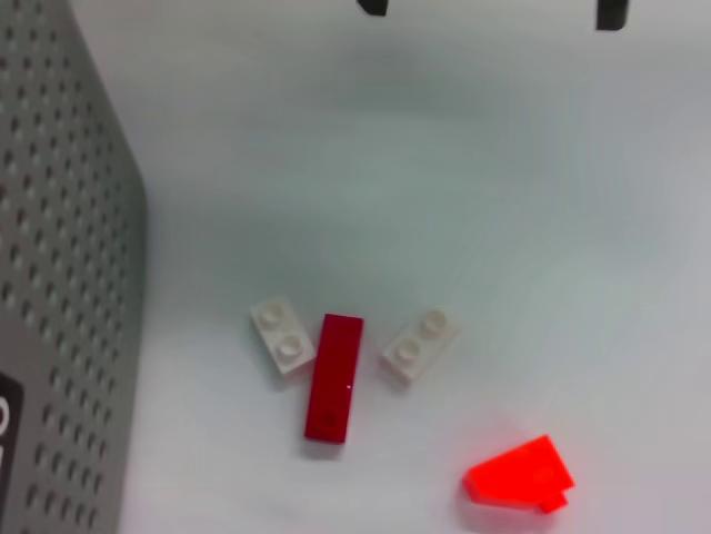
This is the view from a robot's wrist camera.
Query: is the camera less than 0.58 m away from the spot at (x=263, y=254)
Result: Yes.
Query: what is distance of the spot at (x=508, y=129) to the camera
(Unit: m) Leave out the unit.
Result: 0.317
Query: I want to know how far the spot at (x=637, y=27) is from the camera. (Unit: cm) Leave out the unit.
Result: 34.7
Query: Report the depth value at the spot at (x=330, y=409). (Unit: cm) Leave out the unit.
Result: 24.6
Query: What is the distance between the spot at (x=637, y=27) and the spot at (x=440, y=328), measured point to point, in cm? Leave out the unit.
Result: 20.2
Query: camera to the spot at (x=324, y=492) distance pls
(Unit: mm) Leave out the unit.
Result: 242
